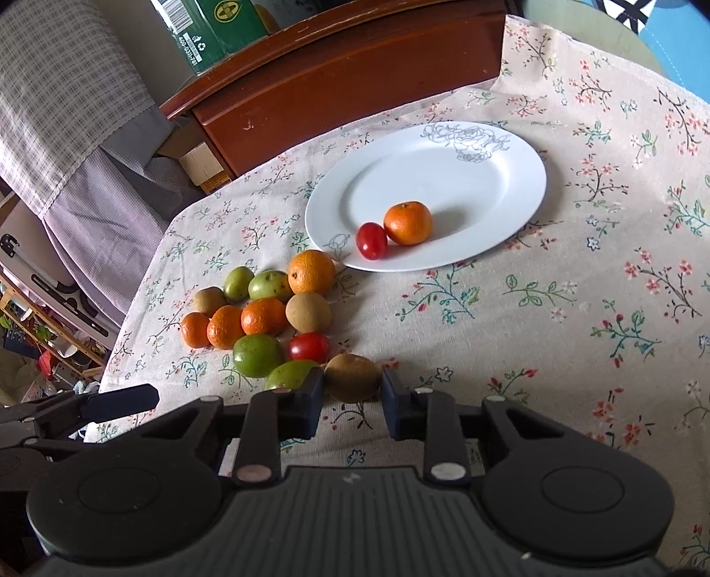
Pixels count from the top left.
Of the surface at column 376, row 406 and the surface at column 367, row 366, is the latter farther from the camera?
Answer:
no
Of the surface at column 506, row 488 and the surface at column 484, row 234, is the latter farther from the camera?
Answer:
yes
Of the surface at column 574, row 189 and the surface at column 184, row 131, is the latter farther from the camera?
Answer:
yes
Give the 3D distance separating the surface at column 376, row 406 and the surface at column 184, row 131.
Answer:
Around 75.7 centimeters, point to point.
Does the surface at column 512, row 489 fall at a range of less than 2.2 centimeters from the camera?
Answer:
no
What's the as-the-crow-flies distance from the surface at column 574, row 189 to the surface at column 506, row 488?
Answer:
Roughly 24.0 centimeters in a straight line.
In three-dimensional space, how far apart are the surface at column 512, row 489 and the surface at column 484, row 234?
Answer:
Approximately 17.6 centimeters.
